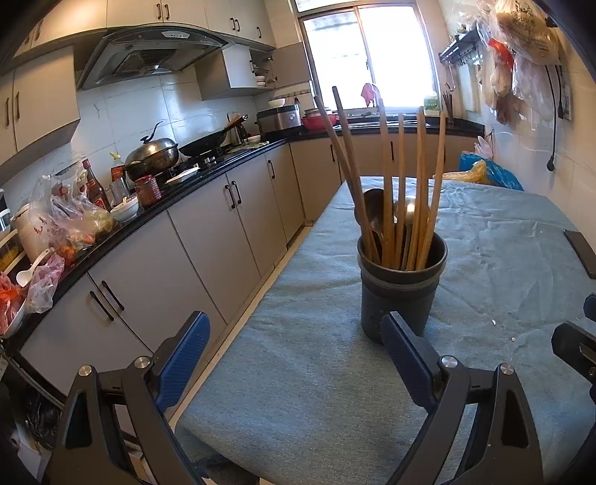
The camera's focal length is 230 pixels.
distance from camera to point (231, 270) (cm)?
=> 115.2 centimetres
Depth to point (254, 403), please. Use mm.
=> 179 millimetres
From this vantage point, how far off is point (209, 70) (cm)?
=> 121.9 centimetres
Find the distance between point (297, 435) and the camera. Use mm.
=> 147 millimetres
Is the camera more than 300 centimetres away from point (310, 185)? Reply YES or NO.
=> NO
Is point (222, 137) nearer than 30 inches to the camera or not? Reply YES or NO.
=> NO
